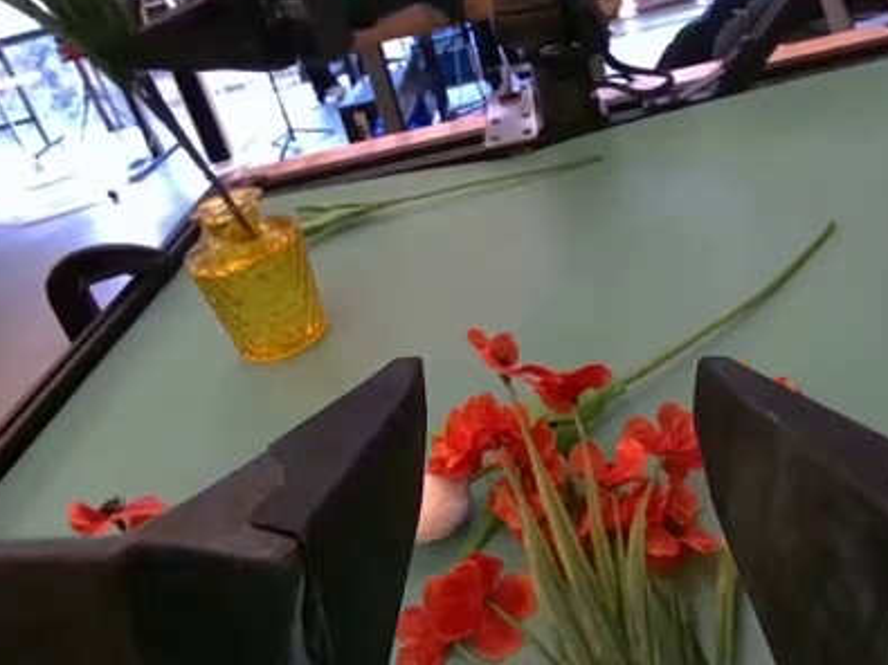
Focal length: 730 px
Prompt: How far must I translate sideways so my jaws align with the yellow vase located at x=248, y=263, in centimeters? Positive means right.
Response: -15.7

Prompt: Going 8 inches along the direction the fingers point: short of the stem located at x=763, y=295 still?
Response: Yes.

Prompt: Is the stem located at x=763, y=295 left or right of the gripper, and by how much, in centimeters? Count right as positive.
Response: 13.5

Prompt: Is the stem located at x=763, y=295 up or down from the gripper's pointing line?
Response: down

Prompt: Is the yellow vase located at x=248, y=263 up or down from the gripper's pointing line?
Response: down

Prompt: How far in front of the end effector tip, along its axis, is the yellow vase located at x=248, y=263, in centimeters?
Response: 31.1

